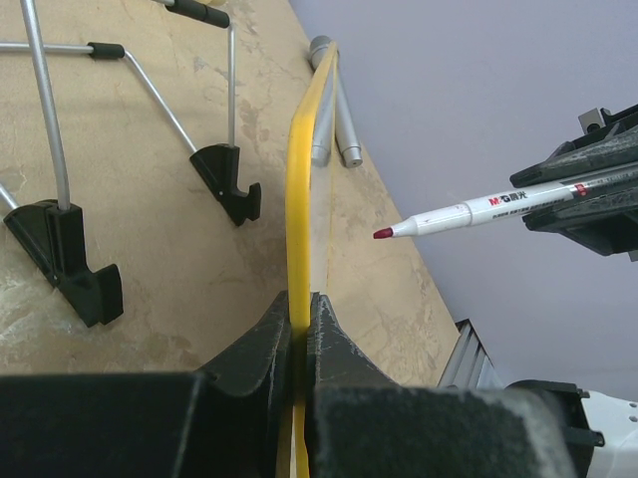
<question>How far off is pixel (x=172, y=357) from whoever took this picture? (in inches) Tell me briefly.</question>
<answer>The distance from the camera to pixel (x=172, y=357) is 9.6 in.</answer>
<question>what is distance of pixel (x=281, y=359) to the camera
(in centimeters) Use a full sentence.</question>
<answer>From the viewpoint of this photo, pixel (x=281, y=359) is 9.5 cm away.</answer>
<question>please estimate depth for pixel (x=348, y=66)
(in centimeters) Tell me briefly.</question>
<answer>Pixel (x=348, y=66) sits 69.5 cm from the camera.</answer>
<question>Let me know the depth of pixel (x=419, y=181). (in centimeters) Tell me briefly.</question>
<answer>Pixel (x=419, y=181) is at a depth of 67.6 cm.</answer>
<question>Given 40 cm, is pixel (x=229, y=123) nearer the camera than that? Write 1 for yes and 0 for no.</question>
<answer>1</answer>
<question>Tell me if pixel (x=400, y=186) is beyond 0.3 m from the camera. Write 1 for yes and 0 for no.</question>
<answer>1</answer>
